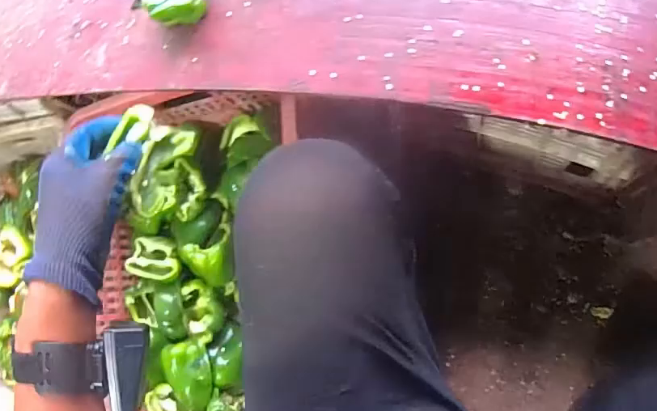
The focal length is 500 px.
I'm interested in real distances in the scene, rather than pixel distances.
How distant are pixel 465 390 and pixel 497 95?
0.471 metres

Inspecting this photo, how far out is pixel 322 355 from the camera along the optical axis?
1.031ft

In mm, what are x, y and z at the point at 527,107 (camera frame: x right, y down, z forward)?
(173, -92, 412)

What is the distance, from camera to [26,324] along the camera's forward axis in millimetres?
287

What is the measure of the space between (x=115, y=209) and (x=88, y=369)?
11.4 cm

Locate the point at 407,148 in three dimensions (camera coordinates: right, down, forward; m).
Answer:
(0.110, -0.083, 0.698)

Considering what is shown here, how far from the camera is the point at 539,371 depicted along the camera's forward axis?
68.2 centimetres

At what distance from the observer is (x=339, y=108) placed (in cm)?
67.9

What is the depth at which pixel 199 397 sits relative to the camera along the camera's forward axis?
2.118 feet

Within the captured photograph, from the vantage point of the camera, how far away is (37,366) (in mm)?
276

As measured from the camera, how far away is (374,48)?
0.460m

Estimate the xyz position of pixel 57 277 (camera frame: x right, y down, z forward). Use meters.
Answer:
(-0.180, 0.041, 0.294)

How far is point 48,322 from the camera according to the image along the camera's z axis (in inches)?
11.33

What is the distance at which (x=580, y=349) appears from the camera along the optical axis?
26.36 inches
